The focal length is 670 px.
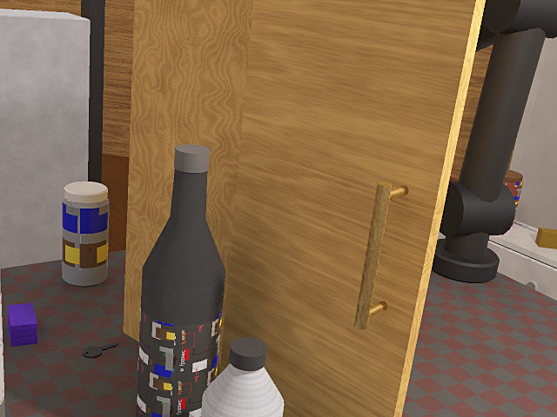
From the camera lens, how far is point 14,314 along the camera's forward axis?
2.649 feet

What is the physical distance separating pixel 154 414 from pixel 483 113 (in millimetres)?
699

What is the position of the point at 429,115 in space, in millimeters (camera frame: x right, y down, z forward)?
(113, -69, 501)

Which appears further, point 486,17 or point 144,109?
point 486,17

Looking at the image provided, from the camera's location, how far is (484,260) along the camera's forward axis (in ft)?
3.69

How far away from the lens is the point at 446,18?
1.571 feet

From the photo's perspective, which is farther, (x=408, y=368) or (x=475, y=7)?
(x=408, y=368)

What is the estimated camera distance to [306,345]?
63.1 cm

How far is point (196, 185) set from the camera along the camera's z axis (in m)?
0.57

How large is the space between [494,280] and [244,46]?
701mm

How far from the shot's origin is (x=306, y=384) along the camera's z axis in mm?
640

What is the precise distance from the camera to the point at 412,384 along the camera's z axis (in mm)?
811

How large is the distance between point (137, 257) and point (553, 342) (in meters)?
0.59

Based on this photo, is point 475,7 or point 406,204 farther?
point 406,204

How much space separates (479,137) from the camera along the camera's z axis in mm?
1060

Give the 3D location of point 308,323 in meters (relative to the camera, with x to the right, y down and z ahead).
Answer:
(0.028, 0.108, 0.625)

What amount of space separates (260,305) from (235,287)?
0.04m
